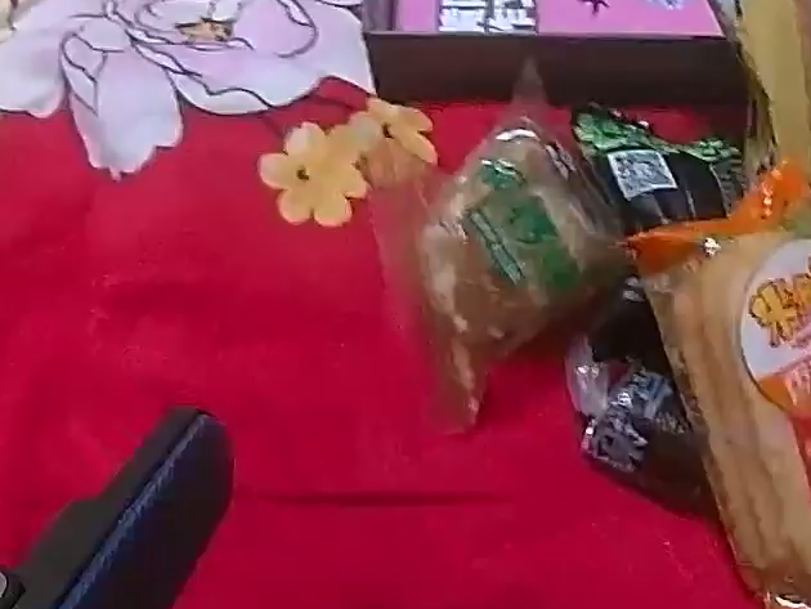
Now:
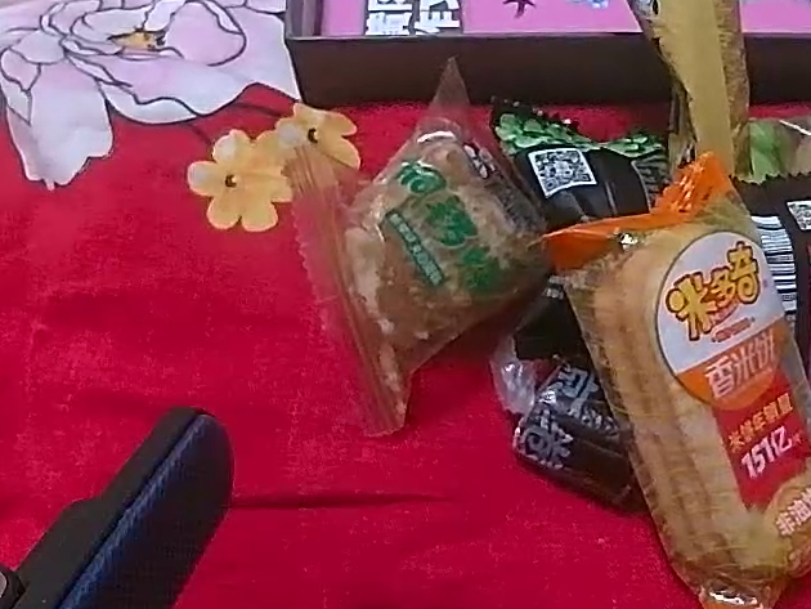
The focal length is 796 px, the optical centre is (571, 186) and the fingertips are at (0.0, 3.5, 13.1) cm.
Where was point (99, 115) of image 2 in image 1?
[169, 104]
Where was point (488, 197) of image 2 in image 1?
[568, 198]
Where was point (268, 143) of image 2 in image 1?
[343, 137]
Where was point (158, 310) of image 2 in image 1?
[225, 302]
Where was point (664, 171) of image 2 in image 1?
[742, 176]
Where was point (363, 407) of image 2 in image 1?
[434, 404]
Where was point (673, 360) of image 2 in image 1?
[753, 366]
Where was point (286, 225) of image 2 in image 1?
[361, 220]
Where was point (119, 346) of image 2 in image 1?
[183, 338]
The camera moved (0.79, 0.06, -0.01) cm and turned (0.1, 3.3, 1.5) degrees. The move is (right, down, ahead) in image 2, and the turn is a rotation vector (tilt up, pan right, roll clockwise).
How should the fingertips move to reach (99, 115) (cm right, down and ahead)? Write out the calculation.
In image 1: (169, 104)
Lens distortion: too large to triangulate
Depth by eye: about 19.3 cm
Right of the camera: about -13.1 cm
Down from the camera: about -2.0 cm
From the fingertips = (right, down, depth) - fingertips = (-13.1, -2.0, 19.3) - (0.0, 3.5, 13.1) = (-13.1, -5.5, 6.2) cm
Between the fingers? no
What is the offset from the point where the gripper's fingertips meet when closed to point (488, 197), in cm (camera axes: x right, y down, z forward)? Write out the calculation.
In image 1: (568, 198)
Lens distortion: small
With the camera's turn undone = (568, 198) rotated by (-0.1, -3.3, -1.5) degrees = (522, 200)
Parallax in x = 522 - 488 = 34 px
Pixels from centre = 522 - 571 = -49 px
Depth = (focal length * move right - pixels from centre * move ahead) / parallax = (796 * 0.79 - (-49) * (-0.01)) / 34 = (628.84 - 0.49) / 34 = 628.35 / 34 = 18.5 cm
Right of the camera = (x - centre x) * depth / focal length = (488 - 571) * 18.5 / 796 = -1.9 cm
Down from the camera = (y - centre y) * depth / focal length = (197 - 186) * 18.5 / 796 = 0.3 cm
From the fingertips = (right, down, depth) - fingertips = (-1.9, 0.3, 18.5) - (0.0, 3.5, 13.1) = (-1.9, -3.2, 5.4) cm
Between the fingers? no
